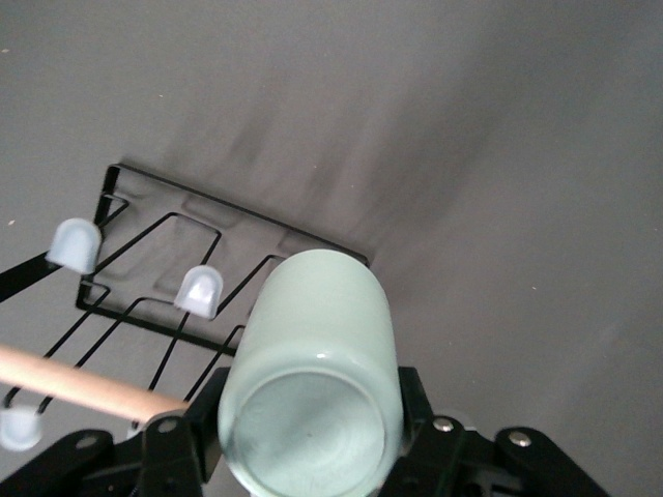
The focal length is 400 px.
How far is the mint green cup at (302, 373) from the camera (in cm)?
12.7
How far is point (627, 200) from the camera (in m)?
0.37
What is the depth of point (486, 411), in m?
0.42
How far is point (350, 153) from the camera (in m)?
0.33
